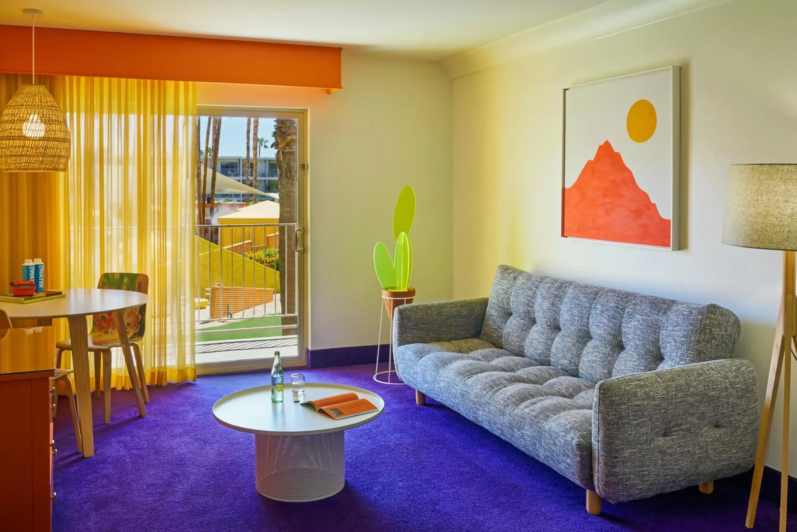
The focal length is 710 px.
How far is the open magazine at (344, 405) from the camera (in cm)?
334.8
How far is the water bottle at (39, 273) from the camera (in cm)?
450.4
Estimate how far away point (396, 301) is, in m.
5.18
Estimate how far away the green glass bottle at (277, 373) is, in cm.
348.0
